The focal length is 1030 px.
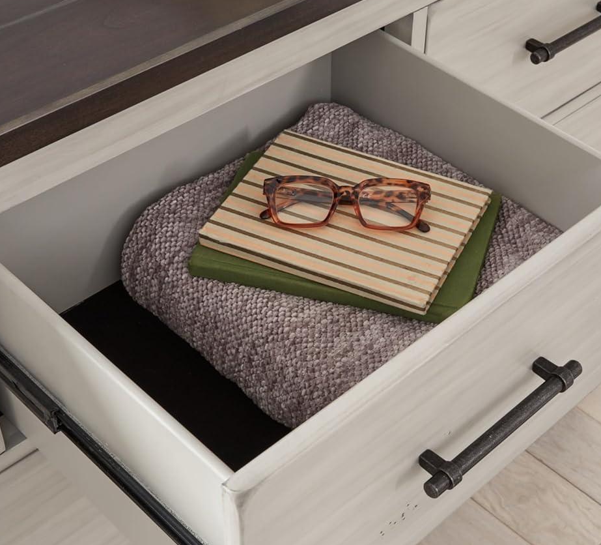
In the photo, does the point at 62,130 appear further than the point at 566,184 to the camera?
No

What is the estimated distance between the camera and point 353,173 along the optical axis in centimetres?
95

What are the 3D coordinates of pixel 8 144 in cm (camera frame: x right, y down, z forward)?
(-18, -8, 64)

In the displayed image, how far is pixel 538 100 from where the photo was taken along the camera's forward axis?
3.87 feet

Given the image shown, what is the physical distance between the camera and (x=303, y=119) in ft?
3.42

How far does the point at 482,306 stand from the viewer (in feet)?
2.16

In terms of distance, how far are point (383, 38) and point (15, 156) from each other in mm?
437

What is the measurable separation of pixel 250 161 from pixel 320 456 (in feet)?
1.49

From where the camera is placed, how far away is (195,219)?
3.05 ft

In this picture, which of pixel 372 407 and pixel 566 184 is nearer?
pixel 372 407

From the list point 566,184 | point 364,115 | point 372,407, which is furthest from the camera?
point 364,115

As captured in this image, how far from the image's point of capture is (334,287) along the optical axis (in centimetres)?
85

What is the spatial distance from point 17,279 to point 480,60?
22.4 inches

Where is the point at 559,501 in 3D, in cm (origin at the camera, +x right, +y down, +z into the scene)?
(33, 29, 132)

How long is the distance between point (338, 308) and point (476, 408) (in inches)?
6.7

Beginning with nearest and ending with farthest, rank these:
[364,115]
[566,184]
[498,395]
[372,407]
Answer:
[372,407]
[498,395]
[566,184]
[364,115]

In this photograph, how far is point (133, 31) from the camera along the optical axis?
736 millimetres

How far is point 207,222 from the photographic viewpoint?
0.90m

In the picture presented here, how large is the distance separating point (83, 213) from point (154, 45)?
0.25 metres

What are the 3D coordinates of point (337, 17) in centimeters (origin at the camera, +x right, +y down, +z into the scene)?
(3, -21, 83)

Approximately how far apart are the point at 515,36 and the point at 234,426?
517 millimetres

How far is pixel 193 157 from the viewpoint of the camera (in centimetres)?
100

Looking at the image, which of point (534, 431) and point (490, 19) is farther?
point (490, 19)
